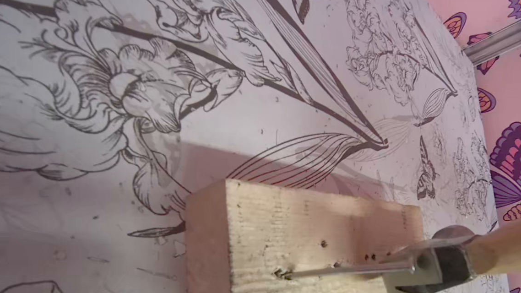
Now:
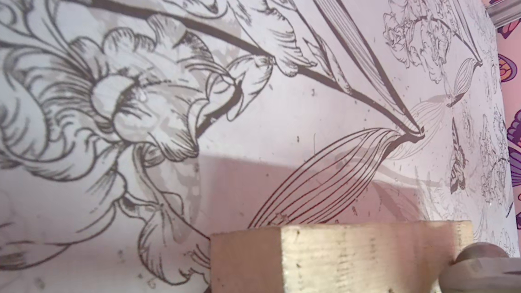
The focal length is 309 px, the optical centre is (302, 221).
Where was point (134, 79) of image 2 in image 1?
[138, 76]
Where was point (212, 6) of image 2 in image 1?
[197, 34]
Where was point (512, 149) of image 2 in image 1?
[494, 172]
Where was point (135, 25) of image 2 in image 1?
[141, 43]
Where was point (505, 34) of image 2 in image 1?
[483, 70]
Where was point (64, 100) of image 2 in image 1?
[92, 84]
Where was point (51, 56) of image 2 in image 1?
[86, 58]
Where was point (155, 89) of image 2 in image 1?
[152, 84]
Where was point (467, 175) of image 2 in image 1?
[437, 187]
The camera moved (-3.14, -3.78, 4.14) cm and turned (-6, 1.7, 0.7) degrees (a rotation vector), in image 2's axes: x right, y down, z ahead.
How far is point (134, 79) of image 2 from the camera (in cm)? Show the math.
Match in image 1: (138, 76)
Lens distortion: small, but non-square pixels can throw off triangulation
Depth ≈ 10.0 cm
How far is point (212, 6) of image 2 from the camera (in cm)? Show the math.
Match in image 1: (197, 34)
Lens distortion: small, but non-square pixels can throw off triangulation
Depth ≈ 12.5 cm
